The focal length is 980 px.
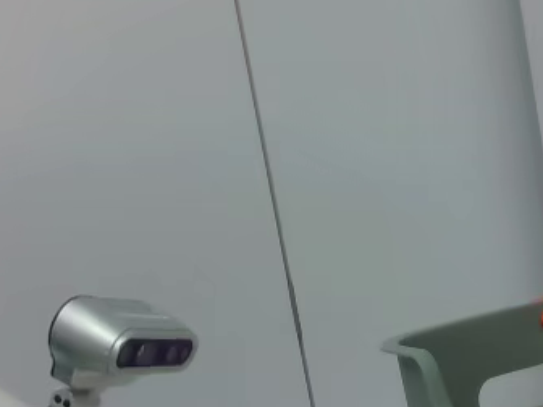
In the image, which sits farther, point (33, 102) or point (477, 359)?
point (33, 102)

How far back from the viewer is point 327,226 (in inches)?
34.19

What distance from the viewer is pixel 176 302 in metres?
0.825

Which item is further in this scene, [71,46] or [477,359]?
[71,46]

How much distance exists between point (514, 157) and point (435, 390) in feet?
1.652

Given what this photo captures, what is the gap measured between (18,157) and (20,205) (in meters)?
0.038

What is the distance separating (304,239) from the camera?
86.1cm

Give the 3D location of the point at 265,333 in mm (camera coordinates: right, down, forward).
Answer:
(-5, 114, 850)

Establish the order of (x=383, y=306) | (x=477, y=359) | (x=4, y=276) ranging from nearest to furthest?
(x=477, y=359) → (x=4, y=276) → (x=383, y=306)

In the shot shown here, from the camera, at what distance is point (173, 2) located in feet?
2.702

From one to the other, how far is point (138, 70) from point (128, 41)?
2.4 centimetres

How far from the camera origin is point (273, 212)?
2.795ft

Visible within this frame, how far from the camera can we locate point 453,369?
21.80 inches

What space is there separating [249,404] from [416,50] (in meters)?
0.350

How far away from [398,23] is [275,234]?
0.724 feet

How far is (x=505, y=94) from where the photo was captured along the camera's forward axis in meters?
0.922

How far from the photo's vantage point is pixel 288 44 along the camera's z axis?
2.808ft

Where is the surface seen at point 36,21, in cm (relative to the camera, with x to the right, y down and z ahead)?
(-18.5, -14.2, 79.0)

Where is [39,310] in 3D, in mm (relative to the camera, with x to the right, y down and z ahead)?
(-187, 87, 789)

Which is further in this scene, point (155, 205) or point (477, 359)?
point (155, 205)

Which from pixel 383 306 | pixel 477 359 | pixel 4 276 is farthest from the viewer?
pixel 383 306

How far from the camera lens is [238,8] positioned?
33.16 inches

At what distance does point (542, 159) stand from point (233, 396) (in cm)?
37.0
